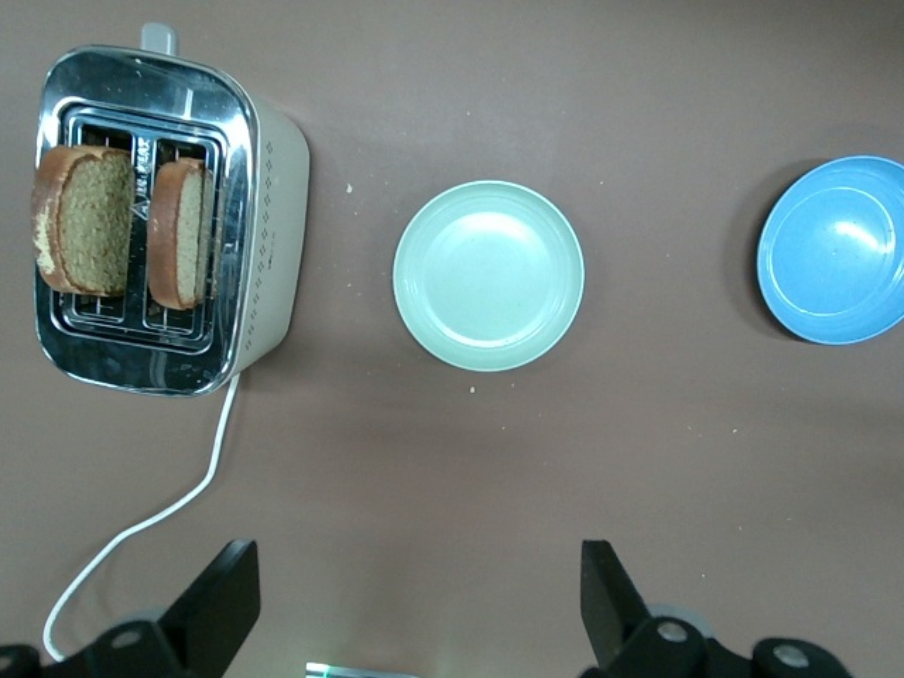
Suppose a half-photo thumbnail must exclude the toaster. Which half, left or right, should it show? Right.
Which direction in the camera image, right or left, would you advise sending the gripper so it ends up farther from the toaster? Right.
